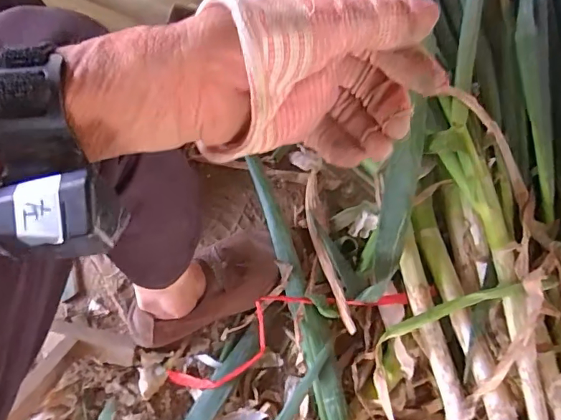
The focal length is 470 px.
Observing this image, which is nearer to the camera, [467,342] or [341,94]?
[341,94]

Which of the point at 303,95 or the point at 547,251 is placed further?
the point at 547,251

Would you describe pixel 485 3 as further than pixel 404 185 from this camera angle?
Yes

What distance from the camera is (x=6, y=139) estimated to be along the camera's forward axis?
205 mm

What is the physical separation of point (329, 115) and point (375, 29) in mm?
64

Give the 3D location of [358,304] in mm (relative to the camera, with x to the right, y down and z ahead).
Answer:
(102, 125, 618)

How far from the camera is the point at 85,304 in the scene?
2.122 feet

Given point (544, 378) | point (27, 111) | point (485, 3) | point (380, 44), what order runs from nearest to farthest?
1. point (27, 111)
2. point (380, 44)
3. point (544, 378)
4. point (485, 3)

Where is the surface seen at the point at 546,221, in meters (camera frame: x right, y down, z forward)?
(0.344, 0.015, 0.609)

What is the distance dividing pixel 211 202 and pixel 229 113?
48.7 centimetres

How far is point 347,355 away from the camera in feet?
2.06

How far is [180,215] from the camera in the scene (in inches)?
15.61

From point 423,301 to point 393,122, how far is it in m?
0.40

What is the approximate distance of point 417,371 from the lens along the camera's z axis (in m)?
0.60

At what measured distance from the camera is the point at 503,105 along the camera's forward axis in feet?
2.10

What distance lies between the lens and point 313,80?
9.34 inches

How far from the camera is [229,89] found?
211mm

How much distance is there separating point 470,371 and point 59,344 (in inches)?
20.03

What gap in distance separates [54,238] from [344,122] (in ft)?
0.53

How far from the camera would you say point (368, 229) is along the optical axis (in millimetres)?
658

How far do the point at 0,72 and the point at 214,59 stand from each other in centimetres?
9.0

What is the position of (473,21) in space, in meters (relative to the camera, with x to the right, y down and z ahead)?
(0.263, -0.258, 0.642)

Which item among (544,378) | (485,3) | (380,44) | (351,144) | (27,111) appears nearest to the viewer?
(27,111)
